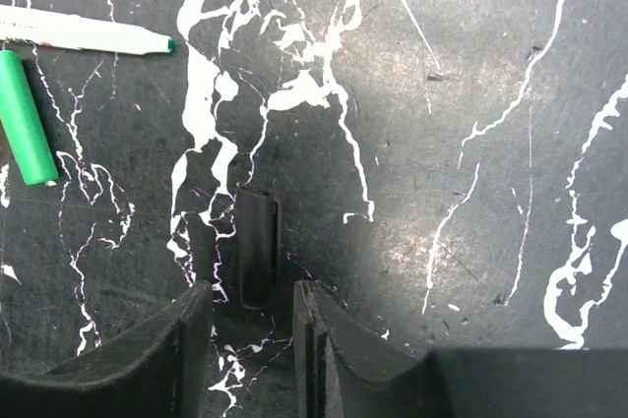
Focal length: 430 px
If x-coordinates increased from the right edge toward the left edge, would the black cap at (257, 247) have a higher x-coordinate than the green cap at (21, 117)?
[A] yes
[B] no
[B]
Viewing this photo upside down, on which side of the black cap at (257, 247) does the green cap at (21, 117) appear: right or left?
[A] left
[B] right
[B]
